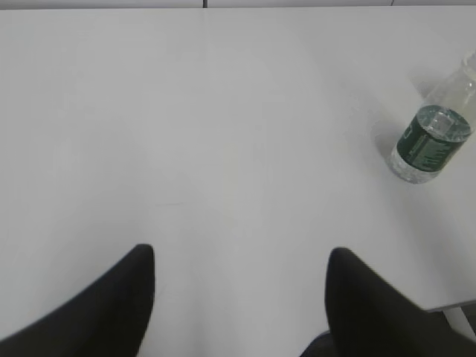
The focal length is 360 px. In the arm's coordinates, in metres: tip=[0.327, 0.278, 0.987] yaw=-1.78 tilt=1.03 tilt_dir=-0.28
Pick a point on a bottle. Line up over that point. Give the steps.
Bottle: at (431, 142)
Spot straight below the gripper: below the image
Offset right in the image ~ 0.215 m
Offset up in the image ~ 0.215 m
Image right, in the arm's axes = (cos(yaw), sin(yaw)) = (cos(-1.78), sin(-1.78)) = (-0.208, -0.978)
Image up, in the arm's axes = (-sin(yaw), cos(yaw)) = (0.978, -0.208)
Move = offset right * image right + offset up * image up = 0.215 * (-0.208, -0.978) + 0.215 * (0.978, -0.208) = (0.166, -0.255) m
New position = tip + move = (0.327, 0.278) + (0.166, -0.255) = (0.493, 0.023) m
Length of the move = sqrt(0.166**2 + (-0.255)**2) = 0.304 m
Lined up before the move (within 0.02 m)? 0.304 >= 0.02, so no
